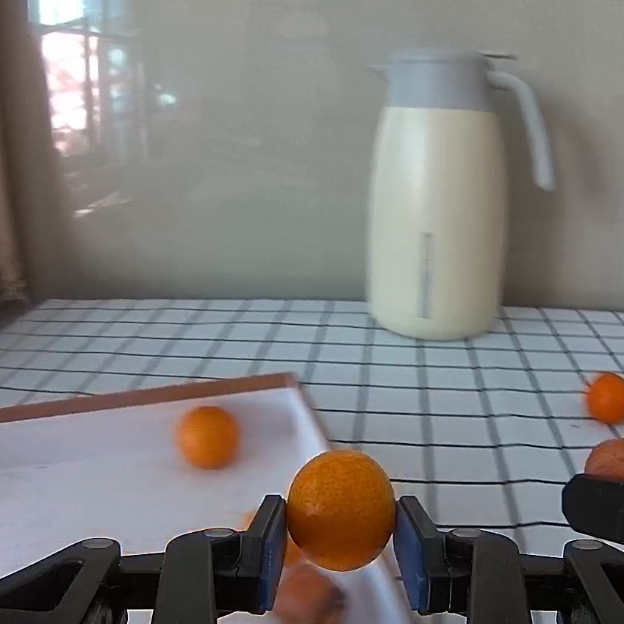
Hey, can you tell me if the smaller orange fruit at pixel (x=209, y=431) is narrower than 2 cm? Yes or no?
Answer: No.
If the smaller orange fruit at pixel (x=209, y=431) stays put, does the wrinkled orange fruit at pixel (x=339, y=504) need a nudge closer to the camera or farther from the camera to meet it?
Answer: Farther.
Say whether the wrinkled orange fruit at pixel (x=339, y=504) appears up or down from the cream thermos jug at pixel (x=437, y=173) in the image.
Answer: Down.
